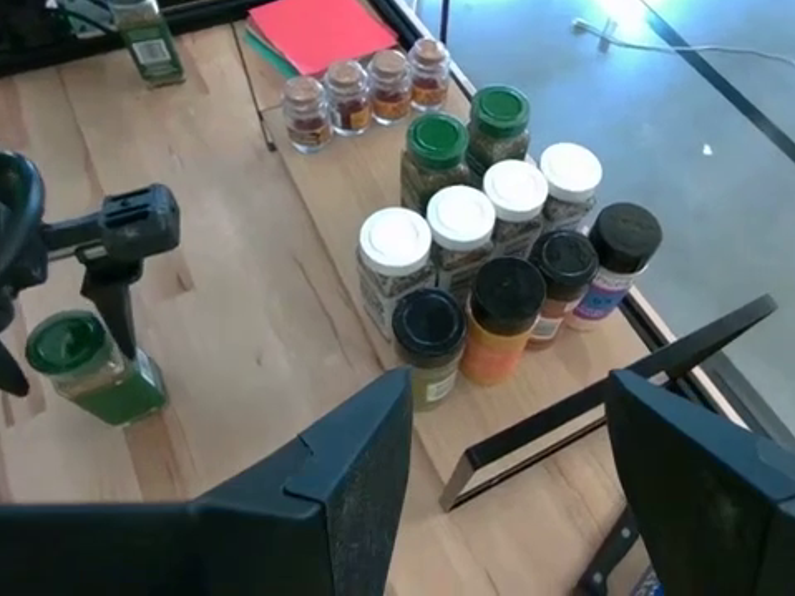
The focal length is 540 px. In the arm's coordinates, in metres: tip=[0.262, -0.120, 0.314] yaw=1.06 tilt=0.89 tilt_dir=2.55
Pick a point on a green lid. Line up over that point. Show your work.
Green lid: pixel (438, 138)
Where the gripper would land: (431, 547)
Error right in the picture ≈ -0.011 m
Error up in the picture ≈ 0.251 m
Picture right, in the arm's axes = (cos(yaw), sin(yaw)) = (cos(1.06), sin(1.06)) = (0.489, 0.872)
Picture up, in the arm's axes = (-sin(yaw), cos(yaw)) = (-0.872, 0.489)
Move = error right · picture right + error up · picture up = -0.011 · (0.489, 0.872) + 0.251 · (-0.872, 0.489) = (-0.224, 0.113) m
New position = tip + move = (0.262, -0.120) + (-0.224, 0.113) = (0.038, -0.007) m
Length of the move = √((-0.224)² + 0.113²) = 0.251 m
Lined up before the move (within 0.02 m)? 0.251 ≥ 0.02, so no
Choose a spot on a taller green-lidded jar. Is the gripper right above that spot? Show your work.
Taller green-lidded jar: pixel (113, 385)
Where the gripper would land: (431, 547)
Error right in the picture ≈ -0.218 m
Error up in the picture ≈ 0.088 m
Picture right, in the arm's axes = (cos(yaw), sin(yaw)) = (cos(1.06), sin(1.06)) = (0.489, 0.872)
Picture up, in the arm's axes = (-sin(yaw), cos(yaw)) = (-0.872, 0.489)
Move = error right · picture right + error up · picture up = -0.218 · (0.489, 0.872) + 0.088 · (-0.872, 0.489) = (-0.183, -0.147) m
New position = tip + move = (0.262, -0.120) + (-0.183, -0.147) = (0.079, -0.267) m
Length of the move = √((-0.183)² + (-0.147)²) = 0.235 m
Lined up (within 0.02 m)? 0.235 ≥ 0.02, so no
